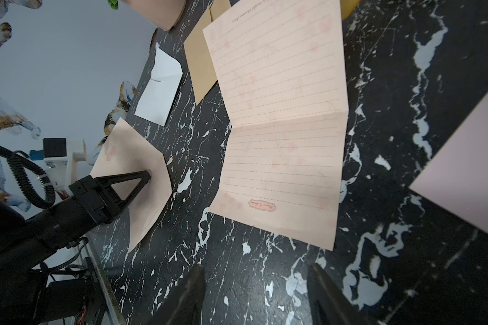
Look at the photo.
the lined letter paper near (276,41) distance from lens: 0.163 m
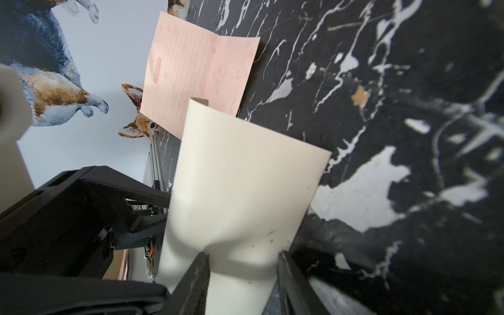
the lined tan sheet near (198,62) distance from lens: 0.213 m
